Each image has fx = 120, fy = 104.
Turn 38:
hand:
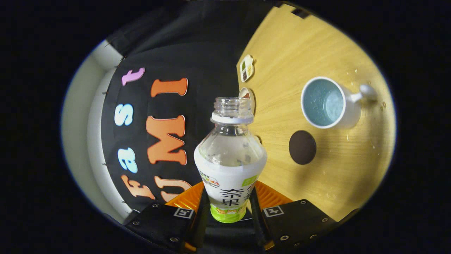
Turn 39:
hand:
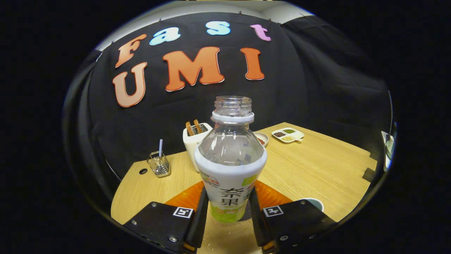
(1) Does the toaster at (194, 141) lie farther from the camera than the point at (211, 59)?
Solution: no
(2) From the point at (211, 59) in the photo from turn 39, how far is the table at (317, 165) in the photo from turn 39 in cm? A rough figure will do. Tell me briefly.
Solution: approx 79 cm
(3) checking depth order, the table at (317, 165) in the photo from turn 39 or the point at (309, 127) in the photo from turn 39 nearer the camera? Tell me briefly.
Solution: The table at (317, 165) in the photo from turn 39.
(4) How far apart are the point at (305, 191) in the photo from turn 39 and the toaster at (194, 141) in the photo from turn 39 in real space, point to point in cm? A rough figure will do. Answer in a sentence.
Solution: I get 38 cm.
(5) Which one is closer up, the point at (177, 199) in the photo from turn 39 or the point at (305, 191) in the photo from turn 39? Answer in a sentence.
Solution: That's the point at (177, 199) in the photo from turn 39.
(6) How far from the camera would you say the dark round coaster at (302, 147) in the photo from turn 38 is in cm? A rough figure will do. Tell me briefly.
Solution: Roughly 28 cm.
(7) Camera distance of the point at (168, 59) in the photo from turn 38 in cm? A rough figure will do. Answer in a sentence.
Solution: That's 68 cm.
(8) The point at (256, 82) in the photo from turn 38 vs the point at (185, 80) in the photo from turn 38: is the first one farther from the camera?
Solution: no
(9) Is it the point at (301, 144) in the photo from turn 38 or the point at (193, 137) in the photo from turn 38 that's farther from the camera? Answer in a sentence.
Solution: That's the point at (193, 137) in the photo from turn 38.
